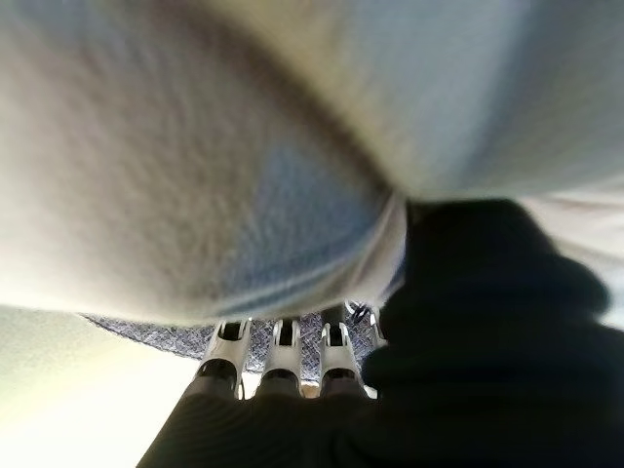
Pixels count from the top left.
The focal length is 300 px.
The camera sees point 155,422 at a depth of 70 cm.
